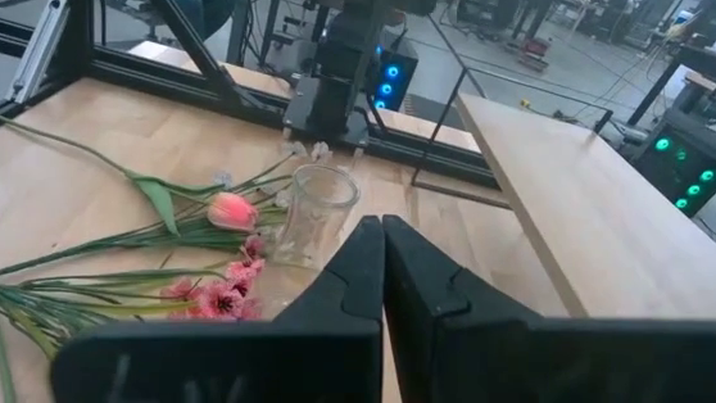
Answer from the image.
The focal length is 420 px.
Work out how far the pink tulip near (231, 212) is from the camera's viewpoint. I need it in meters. around 0.386 m
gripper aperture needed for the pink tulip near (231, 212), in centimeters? around 4.4 cm
